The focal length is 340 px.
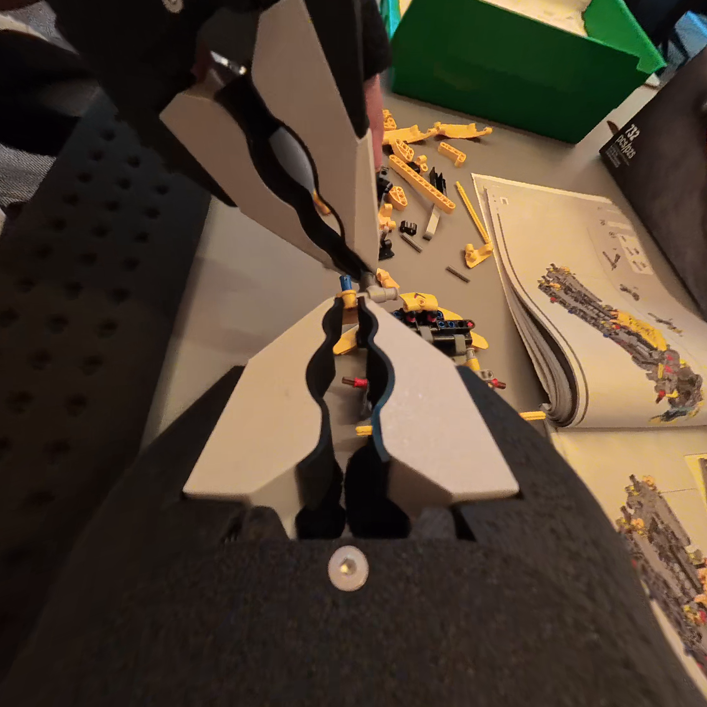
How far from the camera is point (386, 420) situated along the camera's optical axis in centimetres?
8.0

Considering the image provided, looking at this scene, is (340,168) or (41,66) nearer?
(340,168)

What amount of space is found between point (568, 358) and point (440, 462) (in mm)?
213

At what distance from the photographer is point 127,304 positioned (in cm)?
19.5

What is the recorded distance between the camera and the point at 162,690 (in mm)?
41

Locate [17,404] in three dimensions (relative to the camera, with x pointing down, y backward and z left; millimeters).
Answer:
(24, -164, 161)

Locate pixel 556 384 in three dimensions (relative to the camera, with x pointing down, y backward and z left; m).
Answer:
(0.021, -0.244, -0.147)

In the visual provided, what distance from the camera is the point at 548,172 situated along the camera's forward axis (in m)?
0.392

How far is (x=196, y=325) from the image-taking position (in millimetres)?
221

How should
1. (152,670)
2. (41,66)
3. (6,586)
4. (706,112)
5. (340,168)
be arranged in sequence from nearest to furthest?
(152,670)
(340,168)
(6,586)
(41,66)
(706,112)

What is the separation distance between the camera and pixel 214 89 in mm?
112

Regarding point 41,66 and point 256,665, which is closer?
point 256,665

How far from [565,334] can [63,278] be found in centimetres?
33.2

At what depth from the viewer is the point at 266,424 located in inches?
3.10

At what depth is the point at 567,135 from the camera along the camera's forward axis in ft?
1.379

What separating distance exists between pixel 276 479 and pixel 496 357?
0.241 meters

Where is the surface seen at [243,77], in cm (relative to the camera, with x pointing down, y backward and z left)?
(-10.2, -11.9, 4.0)

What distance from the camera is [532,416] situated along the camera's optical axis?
208mm

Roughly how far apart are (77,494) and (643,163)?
1.965 ft

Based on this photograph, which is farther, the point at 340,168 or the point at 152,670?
the point at 340,168

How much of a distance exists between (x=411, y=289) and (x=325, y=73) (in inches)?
7.45

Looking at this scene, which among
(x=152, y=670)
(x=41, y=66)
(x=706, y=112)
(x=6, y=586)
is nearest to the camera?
(x=152, y=670)

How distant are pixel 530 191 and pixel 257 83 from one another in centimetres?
36.2
